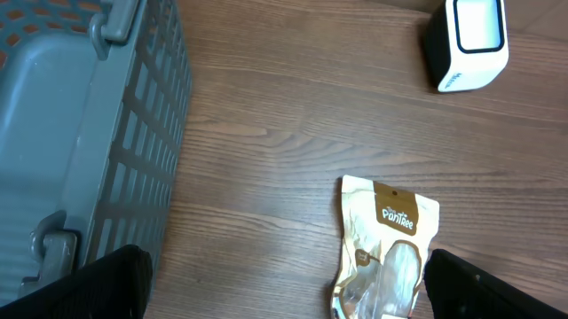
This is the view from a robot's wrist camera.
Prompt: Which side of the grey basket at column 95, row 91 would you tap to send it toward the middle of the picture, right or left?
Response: left

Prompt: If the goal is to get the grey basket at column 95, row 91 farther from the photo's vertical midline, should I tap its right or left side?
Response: right

